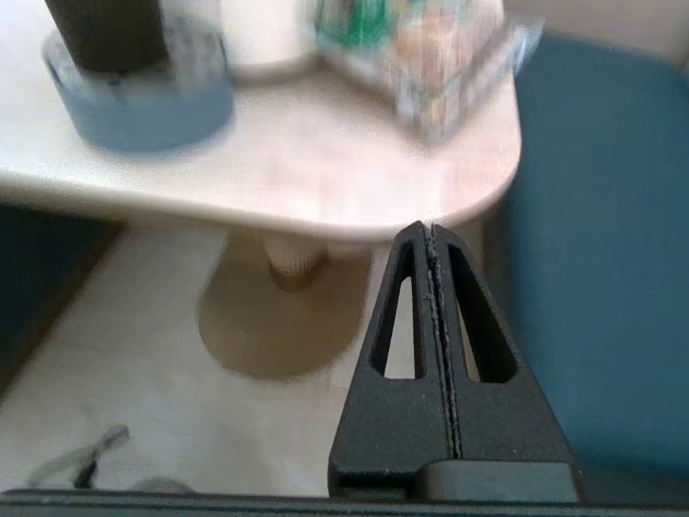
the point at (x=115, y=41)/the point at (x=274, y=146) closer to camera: the point at (x=115, y=41)
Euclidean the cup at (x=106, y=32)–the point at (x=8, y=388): 0.945 metres
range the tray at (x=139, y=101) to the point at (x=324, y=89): 0.167 metres
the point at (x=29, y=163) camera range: 0.340 metres
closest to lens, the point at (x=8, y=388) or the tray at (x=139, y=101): the tray at (x=139, y=101)
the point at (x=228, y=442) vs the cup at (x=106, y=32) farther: the point at (x=228, y=442)
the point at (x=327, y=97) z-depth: 0.415 metres
